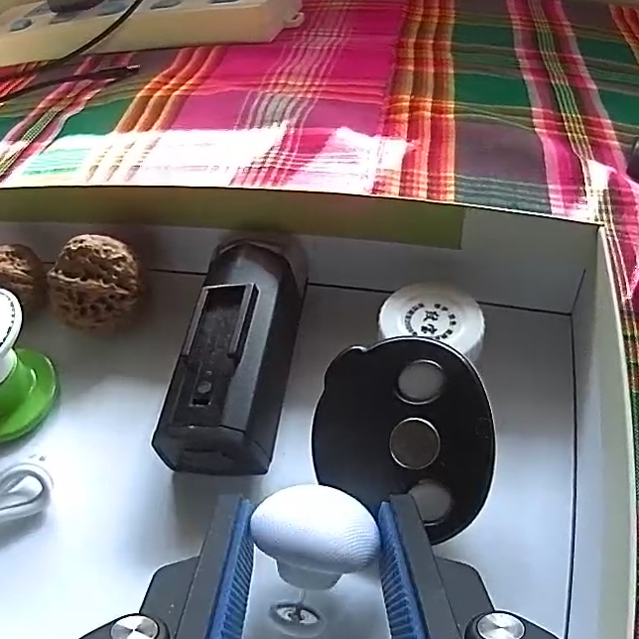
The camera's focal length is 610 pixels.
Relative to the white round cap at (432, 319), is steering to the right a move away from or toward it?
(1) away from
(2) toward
(2)

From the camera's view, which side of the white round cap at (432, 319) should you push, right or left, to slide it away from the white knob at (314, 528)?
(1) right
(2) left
(2)

